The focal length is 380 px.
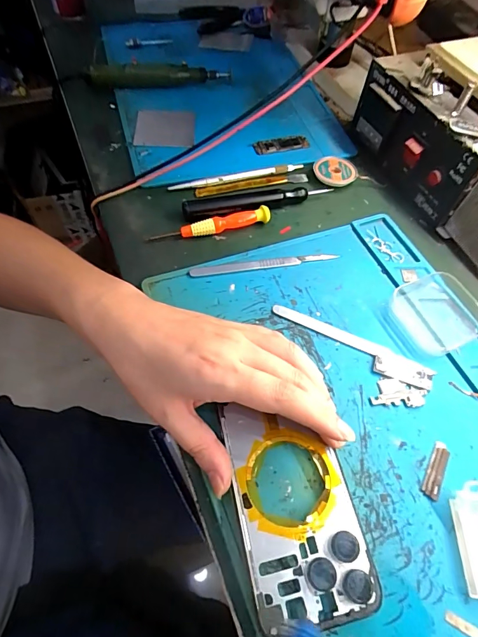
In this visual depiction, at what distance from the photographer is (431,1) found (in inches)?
18.94

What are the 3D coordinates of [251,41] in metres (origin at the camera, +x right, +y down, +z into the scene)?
(0.017, -0.387, 0.529)

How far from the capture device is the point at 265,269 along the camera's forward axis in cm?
33.2

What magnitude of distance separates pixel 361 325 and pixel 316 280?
2.17 inches

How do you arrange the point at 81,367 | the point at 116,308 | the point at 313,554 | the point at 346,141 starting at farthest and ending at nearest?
the point at 81,367, the point at 346,141, the point at 116,308, the point at 313,554

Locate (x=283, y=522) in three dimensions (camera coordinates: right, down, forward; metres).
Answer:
(0.027, 0.121, 0.224)

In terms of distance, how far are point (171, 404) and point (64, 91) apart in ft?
1.436

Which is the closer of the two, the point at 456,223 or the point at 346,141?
the point at 456,223

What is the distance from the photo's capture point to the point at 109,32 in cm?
52.5

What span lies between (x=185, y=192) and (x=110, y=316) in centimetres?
18.9

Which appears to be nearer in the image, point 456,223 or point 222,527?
point 222,527

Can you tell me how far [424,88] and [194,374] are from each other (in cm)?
31.9

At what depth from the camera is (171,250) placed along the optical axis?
34.0 centimetres

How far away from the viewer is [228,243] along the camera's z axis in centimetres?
35.0

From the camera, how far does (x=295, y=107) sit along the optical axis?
0.468 meters

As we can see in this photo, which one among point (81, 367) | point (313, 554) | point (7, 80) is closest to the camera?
point (313, 554)

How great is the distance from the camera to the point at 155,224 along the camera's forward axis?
35.9 cm

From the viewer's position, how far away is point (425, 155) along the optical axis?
339 mm

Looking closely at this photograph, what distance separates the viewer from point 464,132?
306 millimetres

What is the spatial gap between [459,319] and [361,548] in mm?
194

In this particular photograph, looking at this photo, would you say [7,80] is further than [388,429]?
Yes

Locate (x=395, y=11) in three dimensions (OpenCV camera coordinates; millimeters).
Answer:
(118, -231, 284)

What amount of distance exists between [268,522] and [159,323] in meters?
0.138
